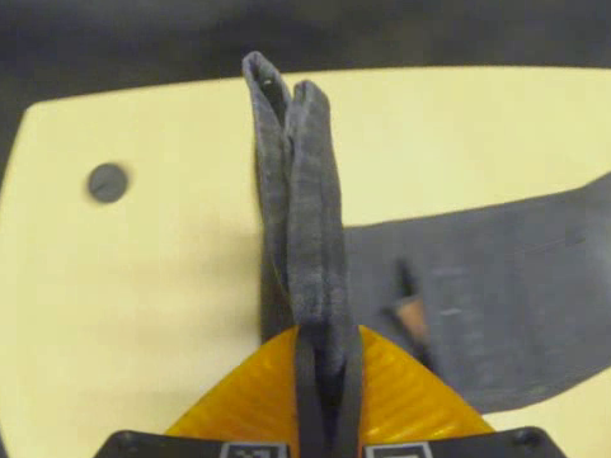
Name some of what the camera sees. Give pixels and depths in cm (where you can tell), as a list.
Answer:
- cuffs (294, 189)
- light wooden table (117, 305)
- dark blue jeans (525, 291): 33.7 cm

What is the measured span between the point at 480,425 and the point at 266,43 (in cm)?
67.1

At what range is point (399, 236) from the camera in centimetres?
36.8

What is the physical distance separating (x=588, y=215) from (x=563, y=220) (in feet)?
0.129

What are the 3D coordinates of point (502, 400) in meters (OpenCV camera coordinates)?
(0.161, 0.174, 0.290)

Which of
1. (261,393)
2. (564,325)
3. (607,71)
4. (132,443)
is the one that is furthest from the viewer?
(607,71)

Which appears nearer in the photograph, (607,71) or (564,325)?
(564,325)

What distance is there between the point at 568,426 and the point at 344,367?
13.11 inches

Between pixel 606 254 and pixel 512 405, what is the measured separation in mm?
209

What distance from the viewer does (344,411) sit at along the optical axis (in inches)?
3.68

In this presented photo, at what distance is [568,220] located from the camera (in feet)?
1.217

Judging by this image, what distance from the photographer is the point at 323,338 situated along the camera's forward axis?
12.7 centimetres

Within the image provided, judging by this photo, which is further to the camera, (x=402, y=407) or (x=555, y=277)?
(x=555, y=277)

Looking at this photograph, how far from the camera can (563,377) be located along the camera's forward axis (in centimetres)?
29.4

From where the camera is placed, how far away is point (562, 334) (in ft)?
1.031

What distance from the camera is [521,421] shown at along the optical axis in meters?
0.288

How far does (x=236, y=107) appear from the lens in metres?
0.439

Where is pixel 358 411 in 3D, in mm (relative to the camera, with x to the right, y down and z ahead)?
(13, 54, 93)
